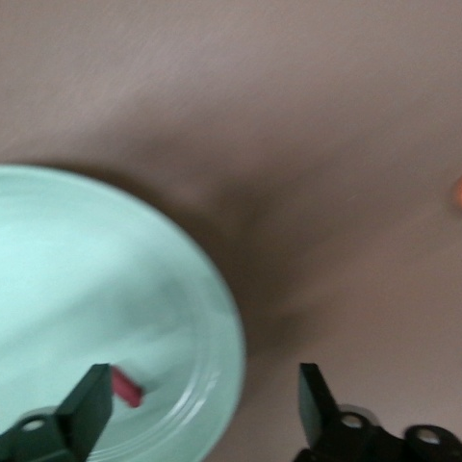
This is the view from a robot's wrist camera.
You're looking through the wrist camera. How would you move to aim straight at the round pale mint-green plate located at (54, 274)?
left: 7.6cm, then up: 4.1cm
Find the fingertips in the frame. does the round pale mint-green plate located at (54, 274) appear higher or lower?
higher
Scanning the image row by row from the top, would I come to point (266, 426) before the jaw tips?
no
